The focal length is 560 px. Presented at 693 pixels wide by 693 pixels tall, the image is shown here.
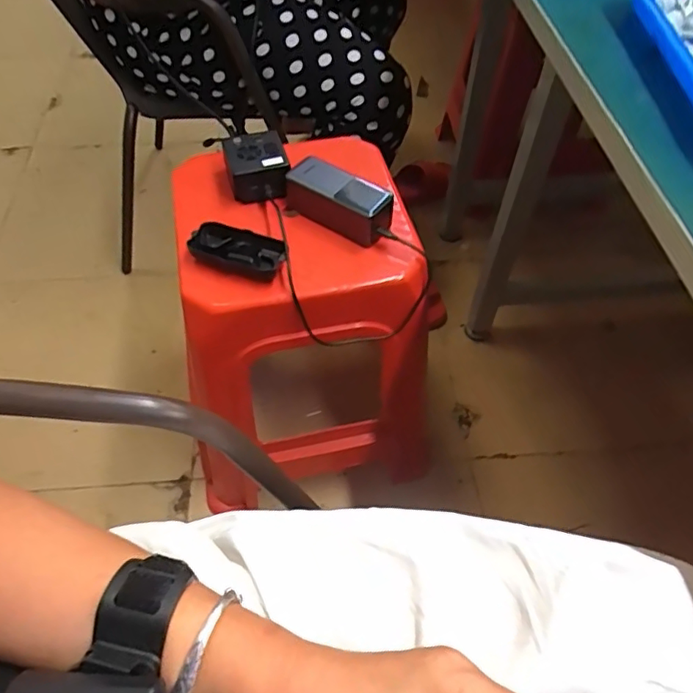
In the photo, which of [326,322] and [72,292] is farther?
[72,292]

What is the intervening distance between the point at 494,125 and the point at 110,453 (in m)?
1.04

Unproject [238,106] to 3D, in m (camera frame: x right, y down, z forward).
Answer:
(-0.192, -0.428, 1.009)

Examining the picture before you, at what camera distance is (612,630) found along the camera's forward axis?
0.29 metres

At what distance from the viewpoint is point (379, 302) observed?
2.205ft

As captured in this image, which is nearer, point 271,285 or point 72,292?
point 271,285

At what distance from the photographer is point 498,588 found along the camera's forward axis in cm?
32.4

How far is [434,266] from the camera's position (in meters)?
1.33

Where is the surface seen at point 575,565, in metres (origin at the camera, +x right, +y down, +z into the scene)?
(0.125, 0.119, 0.307)

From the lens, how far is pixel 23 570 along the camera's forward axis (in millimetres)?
270

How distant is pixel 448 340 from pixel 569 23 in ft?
2.55

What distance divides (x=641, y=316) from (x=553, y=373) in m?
0.21

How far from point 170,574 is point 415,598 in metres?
0.14

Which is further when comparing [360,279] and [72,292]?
[72,292]

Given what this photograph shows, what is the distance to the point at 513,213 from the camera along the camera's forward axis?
932 mm

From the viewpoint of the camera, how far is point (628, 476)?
1043 millimetres

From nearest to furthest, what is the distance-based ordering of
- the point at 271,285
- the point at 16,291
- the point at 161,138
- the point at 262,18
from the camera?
the point at 271,285, the point at 262,18, the point at 16,291, the point at 161,138

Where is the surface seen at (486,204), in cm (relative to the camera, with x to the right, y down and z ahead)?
(33.8, -34.3, 136.5)

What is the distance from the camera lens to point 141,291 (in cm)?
137.3

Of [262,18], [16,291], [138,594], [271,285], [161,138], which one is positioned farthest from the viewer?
[161,138]

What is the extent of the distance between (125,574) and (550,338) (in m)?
1.10

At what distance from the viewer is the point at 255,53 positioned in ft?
3.03

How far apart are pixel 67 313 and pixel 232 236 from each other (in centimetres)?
88.2
